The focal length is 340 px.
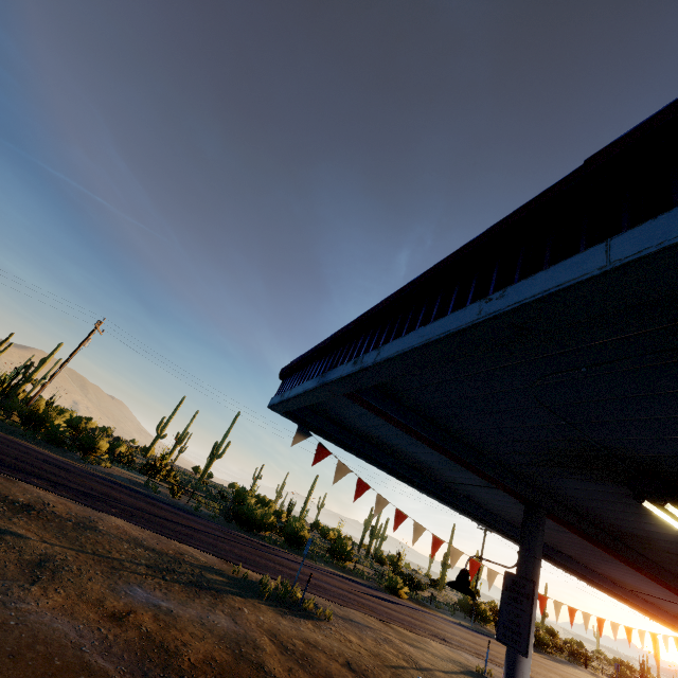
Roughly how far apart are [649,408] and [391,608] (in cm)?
2023

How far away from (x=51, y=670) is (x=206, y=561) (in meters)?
7.58

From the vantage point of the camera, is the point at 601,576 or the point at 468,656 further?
the point at 468,656

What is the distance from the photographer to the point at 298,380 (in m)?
5.23

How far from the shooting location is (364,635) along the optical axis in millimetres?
11031

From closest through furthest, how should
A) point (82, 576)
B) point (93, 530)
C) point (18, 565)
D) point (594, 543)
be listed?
1. point (594, 543)
2. point (18, 565)
3. point (82, 576)
4. point (93, 530)

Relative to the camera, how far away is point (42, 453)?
16.6 meters

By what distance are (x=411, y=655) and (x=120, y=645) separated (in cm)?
1002

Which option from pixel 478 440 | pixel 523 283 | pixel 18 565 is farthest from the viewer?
pixel 18 565

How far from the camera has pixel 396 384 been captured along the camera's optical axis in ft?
12.6

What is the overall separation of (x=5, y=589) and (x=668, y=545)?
9731 mm

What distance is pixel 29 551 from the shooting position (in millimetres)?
6551

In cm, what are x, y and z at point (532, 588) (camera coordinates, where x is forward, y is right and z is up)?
(432, 247, -318)

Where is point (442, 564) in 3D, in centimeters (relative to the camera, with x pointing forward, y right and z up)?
(4988, 1520, -3312)

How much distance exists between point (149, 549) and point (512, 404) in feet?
36.2

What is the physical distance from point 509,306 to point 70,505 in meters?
13.5

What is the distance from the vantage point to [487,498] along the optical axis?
21.3 ft

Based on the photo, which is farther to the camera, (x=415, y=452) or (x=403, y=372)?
(x=415, y=452)

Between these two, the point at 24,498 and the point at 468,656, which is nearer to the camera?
the point at 24,498

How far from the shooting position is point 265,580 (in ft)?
37.0

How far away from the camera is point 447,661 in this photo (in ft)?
41.0

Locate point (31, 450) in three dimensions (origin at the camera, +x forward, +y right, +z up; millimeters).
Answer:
(15984, -14511, -5270)

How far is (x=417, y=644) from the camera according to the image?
12891 millimetres
